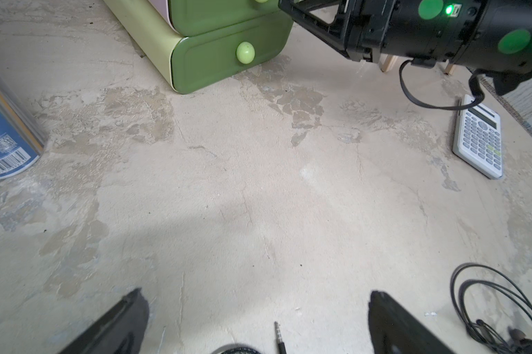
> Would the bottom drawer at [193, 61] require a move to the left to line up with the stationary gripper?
No.
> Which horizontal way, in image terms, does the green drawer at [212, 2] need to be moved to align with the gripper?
Right.
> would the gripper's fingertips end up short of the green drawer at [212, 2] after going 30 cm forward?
No.
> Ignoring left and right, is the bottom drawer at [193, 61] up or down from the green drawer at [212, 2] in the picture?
Down.
